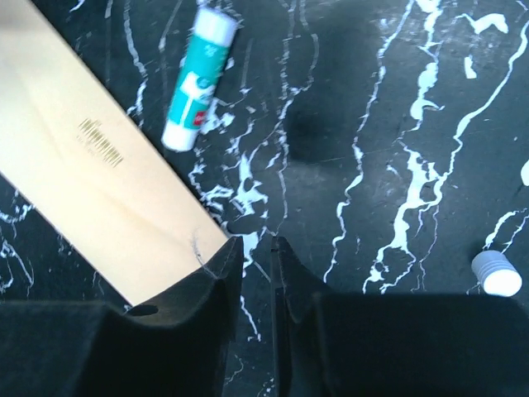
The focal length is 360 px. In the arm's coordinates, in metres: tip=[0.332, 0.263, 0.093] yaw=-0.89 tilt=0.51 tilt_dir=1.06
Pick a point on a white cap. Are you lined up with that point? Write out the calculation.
White cap: at (178, 136)
Where the gripper would land: (285, 182)
Gap right in the picture ≈ -0.057 m
Gap up in the picture ≈ 0.030 m
Picture right, in the arm's axes = (cos(yaw), sin(yaw)) = (cos(-0.89), sin(-0.89)) = (0.629, -0.777)
Picture up, in the arm's axes = (-sin(yaw), cos(yaw)) = (0.777, 0.629)
Move = gap right × picture right + gap up × picture up = -0.057 × (0.629, -0.777) + 0.030 × (0.777, 0.629) = (-0.013, 0.063) m
Goal = tip + move = (0.332, 0.263) + (-0.013, 0.063) = (0.319, 0.326) m
Distance to move = √((-0.013)² + 0.063²) = 0.064 m
Lined up (within 0.02 m)? 0.064 ≥ 0.02, so no
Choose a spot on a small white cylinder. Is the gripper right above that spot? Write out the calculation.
Small white cylinder: at (495, 272)
Where the gripper would land: (285, 182)
Gap right in the picture ≈ 0.124 m
Gap up in the picture ≈ -0.041 m
Picture right, in the arm's axes = (cos(yaw), sin(yaw)) = (cos(-0.89), sin(-0.89)) = (0.629, -0.777)
Picture up, in the arm's axes = (-sin(yaw), cos(yaw)) = (0.777, 0.629)
Move = gap right × picture right + gap up × picture up = 0.124 × (0.629, -0.777) + (-0.041) × (0.777, 0.629) = (0.046, -0.122) m
Goal = tip + move = (0.332, 0.263) + (0.046, -0.122) = (0.378, 0.141) m
Distance to move = √(0.046² + (-0.122)²) = 0.130 m
Lined up (within 0.02 m)? 0.130 ≥ 0.02, so no
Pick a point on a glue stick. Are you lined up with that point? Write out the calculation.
Glue stick: at (215, 25)
Where the gripper would land: (285, 182)
Gap right in the picture ≈ -0.030 m
Gap up in the picture ≈ 0.086 m
Picture right, in the arm's axes = (cos(yaw), sin(yaw)) = (cos(-0.89), sin(-0.89)) = (0.629, -0.777)
Picture up, in the arm's axes = (-sin(yaw), cos(yaw)) = (0.777, 0.629)
Move = gap right × picture right + gap up × picture up = -0.030 × (0.629, -0.777) + 0.086 × (0.777, 0.629) = (0.048, 0.077) m
Goal = tip + move = (0.332, 0.263) + (0.048, 0.077) = (0.380, 0.340) m
Distance to move = √(0.048² + 0.077²) = 0.091 m
Lined up (within 0.02 m)? 0.091 ≥ 0.02, so no
